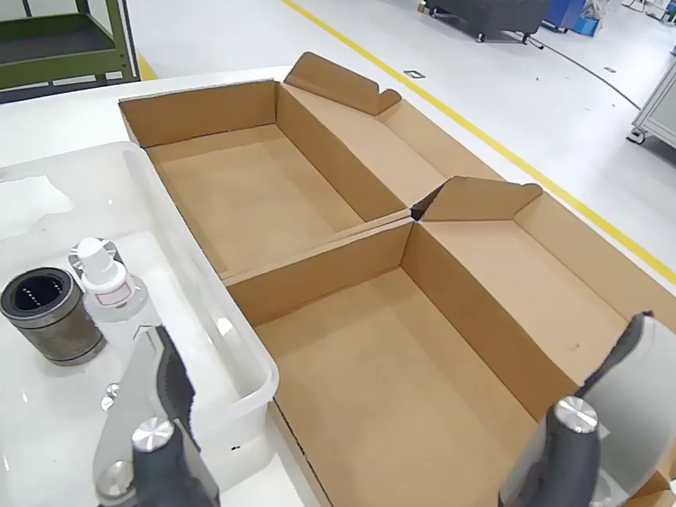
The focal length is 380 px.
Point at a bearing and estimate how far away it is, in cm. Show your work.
Pixel: (51, 315)
Endpoints: (18, 276), (94, 355)
Span in the image = sqrt((94 - 18)^2 + (355 - 276)^2) = 110 px
Physical span ≈ 8.2 cm
Distance = focal length * physical span / span in the image = 380 * 8.2 / 110 = 28.3 cm
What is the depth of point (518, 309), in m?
0.36
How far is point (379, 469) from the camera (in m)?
0.31
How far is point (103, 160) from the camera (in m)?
0.34
